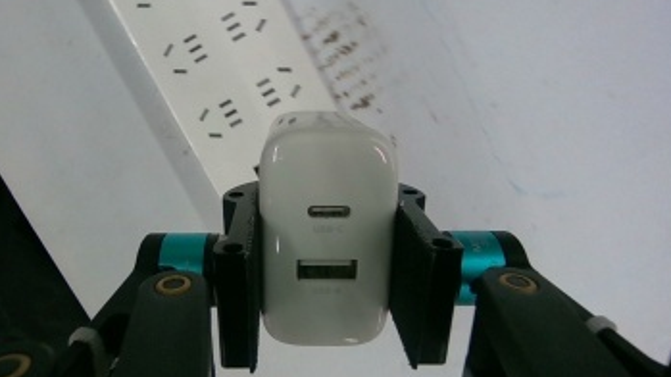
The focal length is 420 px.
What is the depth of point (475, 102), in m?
0.271
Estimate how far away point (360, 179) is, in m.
0.091
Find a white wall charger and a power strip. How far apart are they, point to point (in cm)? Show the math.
White wall charger: at (329, 168), depth ≈ 9.1 cm
Power strip: at (204, 45), depth ≈ 24.1 cm
Gap across the image ≈ 9.6 cm
Depth gap = 24.1 - 9.1 = 15.0 cm
Total distance = sqrt(gap across the image^2 + depth gap^2) = sqrt(9.6^2 + 15.0^2) = 17.8 cm
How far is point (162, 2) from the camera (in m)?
0.237
